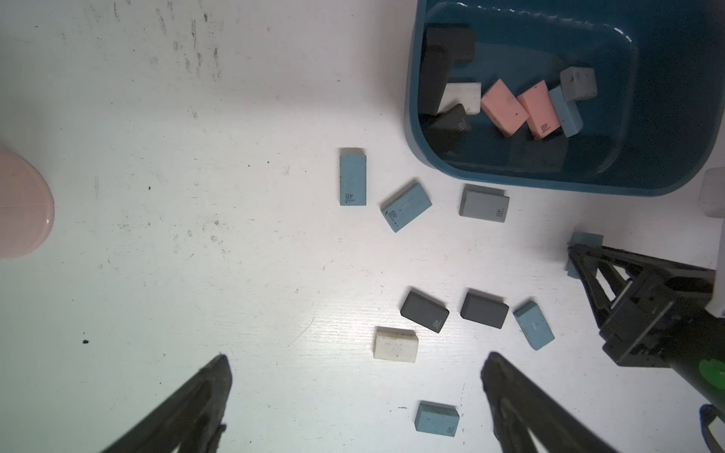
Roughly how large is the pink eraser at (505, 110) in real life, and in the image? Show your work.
Real size ~ 4.5 cm
Edges: (487, 89), (519, 127)
Size in the image = sqrt((519 - 487)**2 + (127 - 89)**2) = 50 px
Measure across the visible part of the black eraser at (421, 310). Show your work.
Real size ~ 4.6 cm
Edges: (405, 302), (444, 321)
Size in the image = sqrt((444 - 405)**2 + (321 - 302)**2) = 43 px
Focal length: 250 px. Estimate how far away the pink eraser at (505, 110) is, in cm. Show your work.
Depth = focal length * real size / size in the image = 250 * 4.5 / 50 = 22.5 cm
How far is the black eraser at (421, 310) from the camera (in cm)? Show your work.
Depth = focal length * real size / size in the image = 250 * 4.6 / 43 = 26.7 cm
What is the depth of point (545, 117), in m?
0.239
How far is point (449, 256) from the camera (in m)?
0.263
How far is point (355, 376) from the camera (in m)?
0.273
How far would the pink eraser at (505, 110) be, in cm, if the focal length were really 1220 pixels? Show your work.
Depth = focal length * real size / size in the image = 1220 * 4.5 / 50 = 109.8 cm
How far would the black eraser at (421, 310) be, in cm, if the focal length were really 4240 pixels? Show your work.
Depth = focal length * real size / size in the image = 4240 * 4.6 / 43 = 453.6 cm
